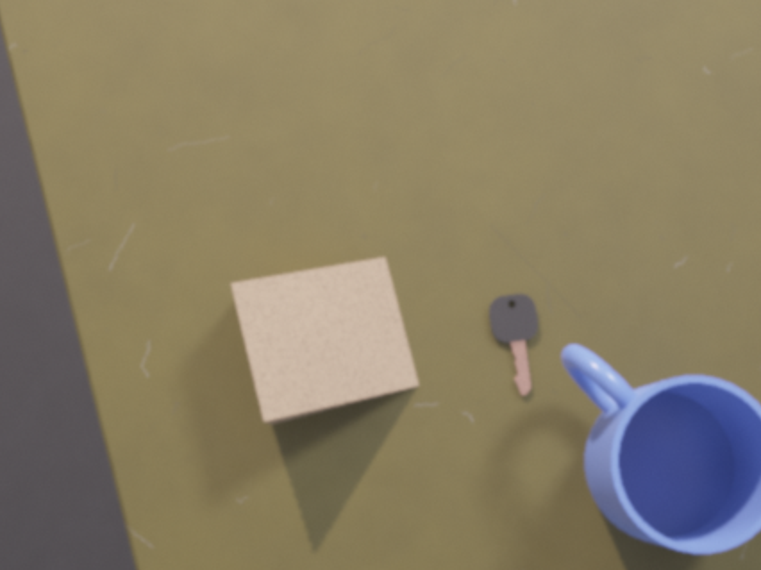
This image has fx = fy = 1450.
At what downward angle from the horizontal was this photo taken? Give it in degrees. 83°
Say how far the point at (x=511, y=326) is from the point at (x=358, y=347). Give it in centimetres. 8 cm
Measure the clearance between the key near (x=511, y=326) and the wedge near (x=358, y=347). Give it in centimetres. 4 cm
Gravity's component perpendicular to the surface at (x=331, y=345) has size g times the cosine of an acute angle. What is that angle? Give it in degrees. 31°
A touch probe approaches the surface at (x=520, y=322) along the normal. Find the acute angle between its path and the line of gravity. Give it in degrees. 0°
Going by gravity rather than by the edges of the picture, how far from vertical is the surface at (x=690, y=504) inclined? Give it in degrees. 90°
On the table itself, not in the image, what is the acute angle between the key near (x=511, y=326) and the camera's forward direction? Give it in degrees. 7°
